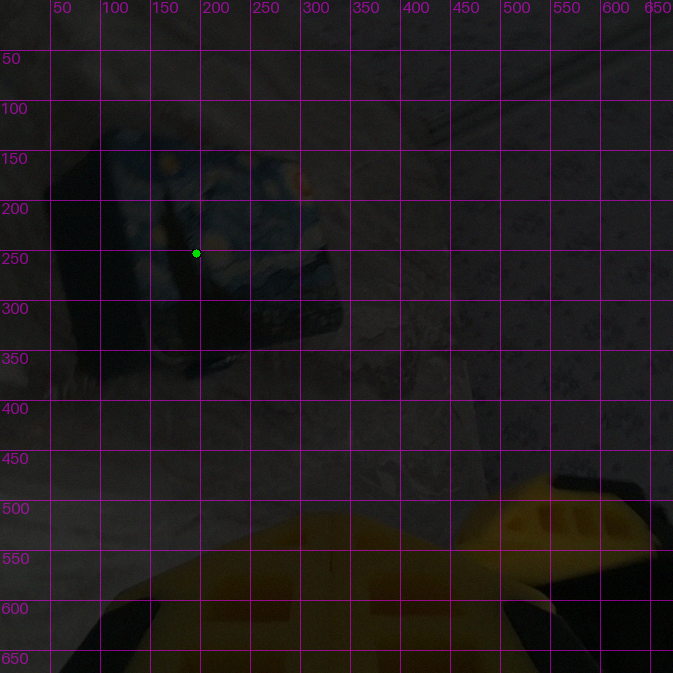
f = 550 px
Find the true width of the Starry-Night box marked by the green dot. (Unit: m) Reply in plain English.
0.184 meters wide.

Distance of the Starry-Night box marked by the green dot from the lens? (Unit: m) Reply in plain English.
Its depth is about 0.315 meters.

